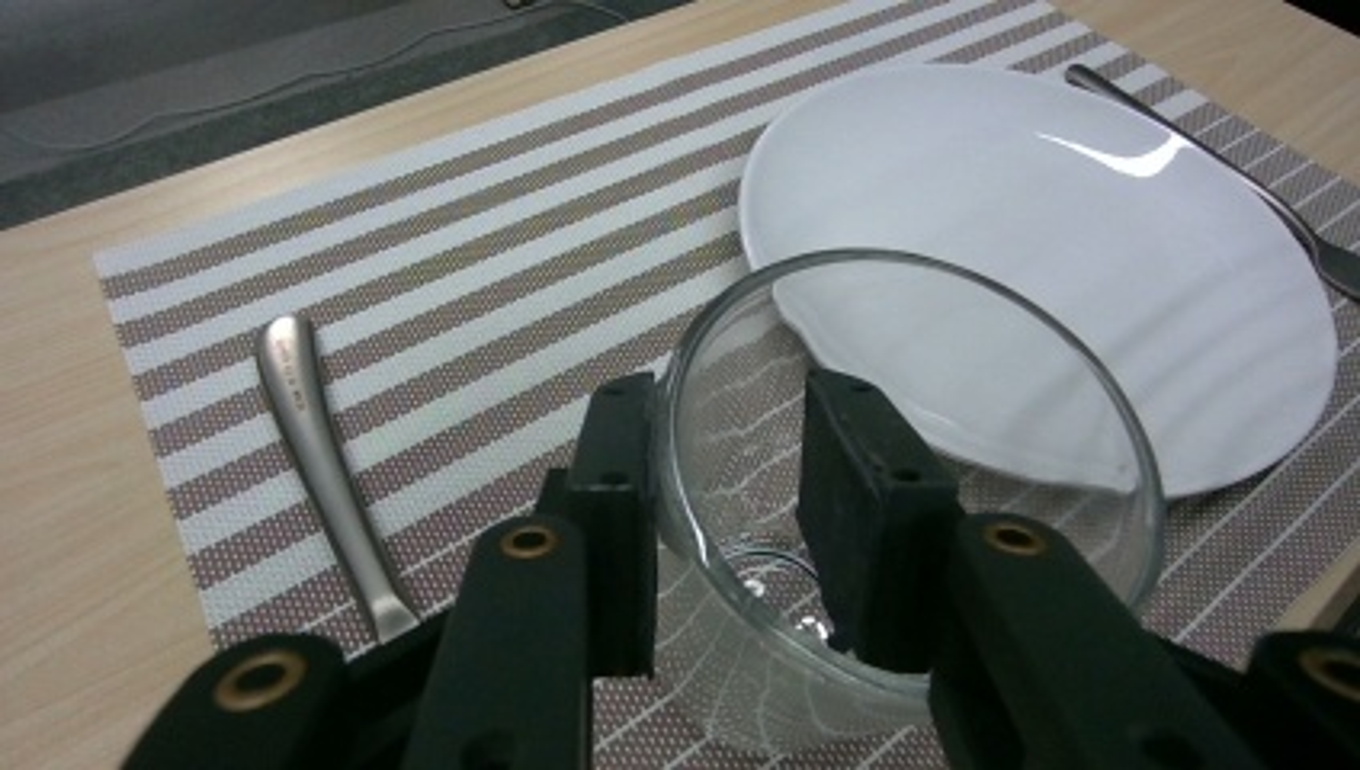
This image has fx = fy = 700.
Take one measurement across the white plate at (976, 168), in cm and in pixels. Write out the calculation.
True span ≈ 20.0 cm
Edge pixels: (795, 107), (1327, 399)
Span in the image = √((1327 − 795)² + (399 − 107)²) = 607 px
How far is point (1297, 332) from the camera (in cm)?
22.9
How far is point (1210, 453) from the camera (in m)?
0.206
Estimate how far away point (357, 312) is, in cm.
22.8
